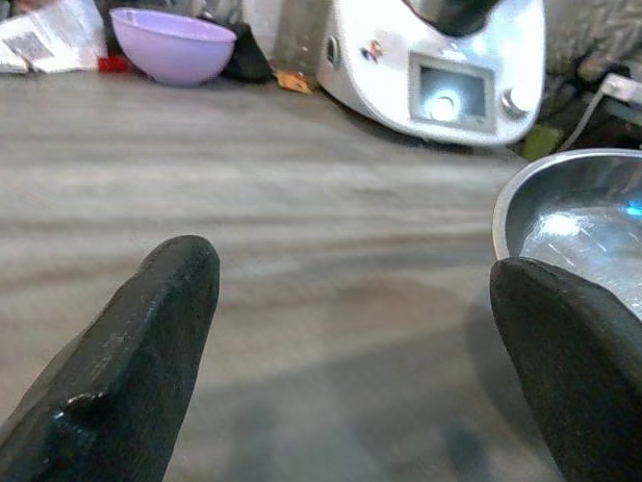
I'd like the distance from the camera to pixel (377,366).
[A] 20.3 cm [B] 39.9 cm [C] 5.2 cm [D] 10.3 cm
[A] 20.3 cm
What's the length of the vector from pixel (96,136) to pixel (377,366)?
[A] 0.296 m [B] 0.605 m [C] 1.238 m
[A] 0.296 m
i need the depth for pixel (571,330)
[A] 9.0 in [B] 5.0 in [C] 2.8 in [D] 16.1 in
[C] 2.8 in
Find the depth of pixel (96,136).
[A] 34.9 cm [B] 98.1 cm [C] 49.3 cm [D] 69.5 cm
[A] 34.9 cm
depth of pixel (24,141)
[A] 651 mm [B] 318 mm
[B] 318 mm
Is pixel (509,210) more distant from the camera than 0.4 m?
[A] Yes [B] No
[B] No
